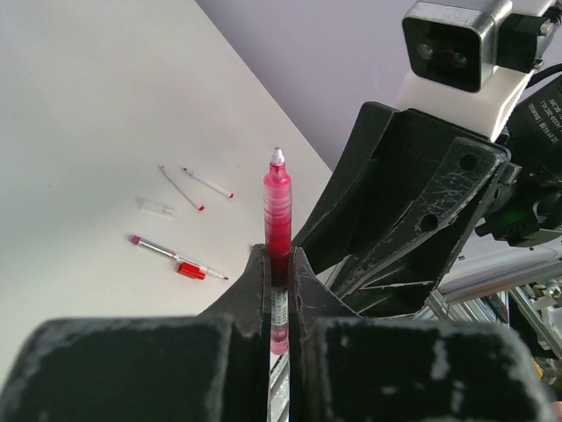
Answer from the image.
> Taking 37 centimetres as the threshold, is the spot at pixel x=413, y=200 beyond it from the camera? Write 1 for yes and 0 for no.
0
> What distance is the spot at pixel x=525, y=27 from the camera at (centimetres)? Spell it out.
fourteen centimetres
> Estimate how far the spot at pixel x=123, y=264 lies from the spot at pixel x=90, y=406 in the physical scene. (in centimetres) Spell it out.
forty centimetres
